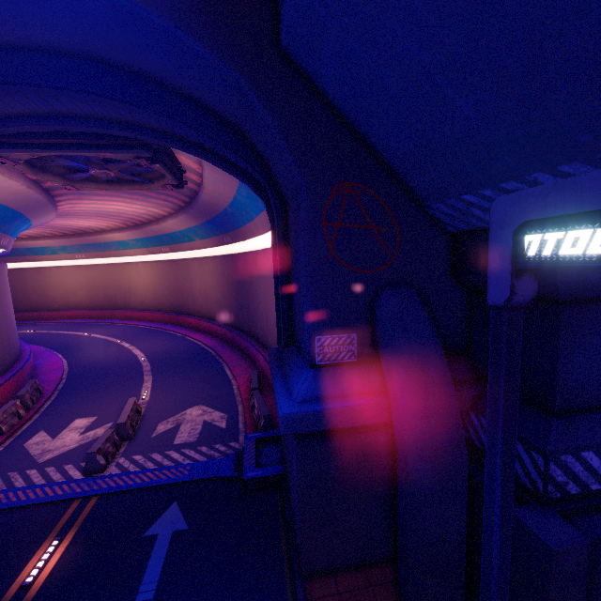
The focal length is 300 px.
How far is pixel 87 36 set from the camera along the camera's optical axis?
641cm

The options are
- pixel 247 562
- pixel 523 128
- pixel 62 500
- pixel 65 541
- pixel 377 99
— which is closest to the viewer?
pixel 523 128

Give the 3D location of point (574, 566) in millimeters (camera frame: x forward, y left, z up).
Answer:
(4195, -3822, -3717)

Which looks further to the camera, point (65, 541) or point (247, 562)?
point (65, 541)

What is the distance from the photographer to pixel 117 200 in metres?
22.7

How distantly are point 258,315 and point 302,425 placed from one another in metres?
15.0

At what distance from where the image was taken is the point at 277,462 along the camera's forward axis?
10219mm

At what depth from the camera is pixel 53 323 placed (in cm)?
4100

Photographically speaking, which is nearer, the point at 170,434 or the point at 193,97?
the point at 193,97

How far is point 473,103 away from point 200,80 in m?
5.57

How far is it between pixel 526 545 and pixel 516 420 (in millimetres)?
3245

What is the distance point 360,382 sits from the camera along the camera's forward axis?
6285mm

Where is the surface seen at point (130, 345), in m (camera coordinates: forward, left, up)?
(27.56, 15.55, -4.09)

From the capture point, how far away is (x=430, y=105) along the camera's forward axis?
4164mm

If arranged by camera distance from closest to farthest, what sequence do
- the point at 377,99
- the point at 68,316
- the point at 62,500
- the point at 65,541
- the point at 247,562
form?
the point at 377,99 → the point at 247,562 → the point at 65,541 → the point at 62,500 → the point at 68,316

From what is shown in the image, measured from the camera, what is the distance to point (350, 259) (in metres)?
6.21

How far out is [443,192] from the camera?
18.0 feet

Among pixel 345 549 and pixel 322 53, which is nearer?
pixel 322 53

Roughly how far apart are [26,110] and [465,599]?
1607 centimetres

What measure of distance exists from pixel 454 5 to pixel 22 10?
8052 mm

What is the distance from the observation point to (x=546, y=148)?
3504 mm

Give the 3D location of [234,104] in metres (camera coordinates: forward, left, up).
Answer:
(6.60, 1.45, 4.30)

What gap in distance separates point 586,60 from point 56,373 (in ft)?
88.7
